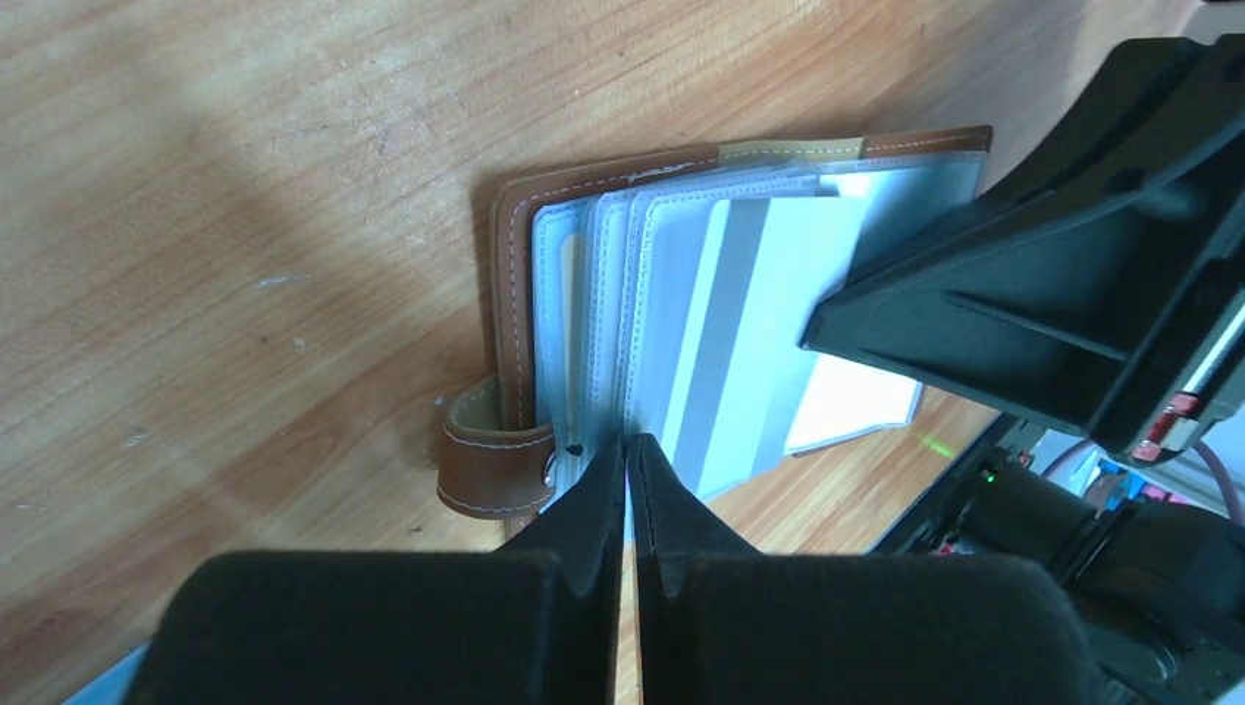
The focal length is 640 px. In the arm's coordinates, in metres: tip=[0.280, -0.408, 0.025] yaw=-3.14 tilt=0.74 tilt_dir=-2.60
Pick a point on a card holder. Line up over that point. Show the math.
Card holder: at (517, 279)
Where the gripper would land: (593, 407)
Error right in the picture ≈ -0.022 m
Error up in the picture ≈ 0.043 m
Picture right, in the arm's axes = (cos(yaw), sin(yaw)) = (cos(-3.14), sin(-3.14)) = (-1.000, -0.002)
Picture up, in the arm's axes = (-sin(yaw), cos(yaw)) = (0.002, -1.000)
Move = error right × picture right + error up × picture up = -0.022 × (-1.000, -0.002) + 0.043 × (0.002, -1.000) = (0.022, -0.043) m
Target = tip + move = (0.280, -0.408) + (0.022, -0.043) = (0.302, -0.451) m
Distance to move = √(0.022² + (-0.043)²) = 0.048 m
Already lined up (within 0.02 m)? 0.048 ≥ 0.02, so no
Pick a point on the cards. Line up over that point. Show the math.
Cards: at (734, 338)
Where the gripper would land: (593, 407)
Error right in the picture ≈ 0.029 m
Error up in the picture ≈ 0.019 m
Picture right, in the arm's axes = (cos(yaw), sin(yaw)) = (cos(-3.14), sin(-3.14)) = (-1.000, -0.002)
Picture up, in the arm's axes = (-sin(yaw), cos(yaw)) = (0.002, -1.000)
Move = error right × picture right + error up × picture up = 0.029 × (-1.000, -0.002) + 0.019 × (0.002, -1.000) = (-0.029, -0.019) m
Target = tip + move = (0.280, -0.408) + (-0.029, -0.019) = (0.251, -0.427) m
Distance to move = √((-0.029)² + (-0.019)²) = 0.035 m
Already lined up (within 0.02 m)? 0.035 ≥ 0.02, so no
